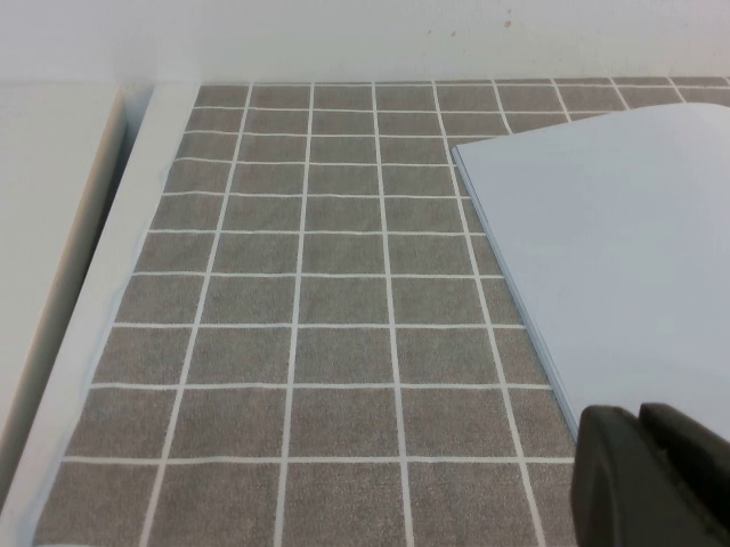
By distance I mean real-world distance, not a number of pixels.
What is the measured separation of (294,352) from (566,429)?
0.424 ft

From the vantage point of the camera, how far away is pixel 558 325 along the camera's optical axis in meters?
0.349

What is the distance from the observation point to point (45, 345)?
348 mm

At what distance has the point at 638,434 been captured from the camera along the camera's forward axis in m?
0.098

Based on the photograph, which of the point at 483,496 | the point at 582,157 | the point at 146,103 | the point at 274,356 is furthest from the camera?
the point at 146,103

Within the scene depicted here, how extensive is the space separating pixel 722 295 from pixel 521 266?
3.97 inches

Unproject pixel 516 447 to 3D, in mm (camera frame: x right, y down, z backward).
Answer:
(66, 70, -294)

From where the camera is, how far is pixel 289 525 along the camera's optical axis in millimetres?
265

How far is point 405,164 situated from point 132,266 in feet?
0.637

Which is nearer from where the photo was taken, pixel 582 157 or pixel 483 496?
pixel 483 496

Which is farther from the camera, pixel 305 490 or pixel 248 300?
pixel 248 300

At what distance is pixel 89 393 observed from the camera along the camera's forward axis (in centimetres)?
31.2

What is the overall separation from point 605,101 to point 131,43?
372mm

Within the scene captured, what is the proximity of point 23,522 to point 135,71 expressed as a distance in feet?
1.276

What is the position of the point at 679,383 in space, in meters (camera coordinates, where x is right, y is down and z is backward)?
(0.146, 0.046, -0.318)

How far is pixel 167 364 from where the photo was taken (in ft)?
1.072

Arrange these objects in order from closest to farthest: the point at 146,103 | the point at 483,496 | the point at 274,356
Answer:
1. the point at 483,496
2. the point at 274,356
3. the point at 146,103

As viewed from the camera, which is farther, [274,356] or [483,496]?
[274,356]

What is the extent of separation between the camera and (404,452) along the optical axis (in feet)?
0.953

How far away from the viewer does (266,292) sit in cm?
36.7

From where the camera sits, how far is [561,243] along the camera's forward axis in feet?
1.311

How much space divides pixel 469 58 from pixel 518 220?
0.207 metres

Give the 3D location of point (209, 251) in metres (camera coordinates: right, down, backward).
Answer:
(-0.086, -0.018, -0.393)
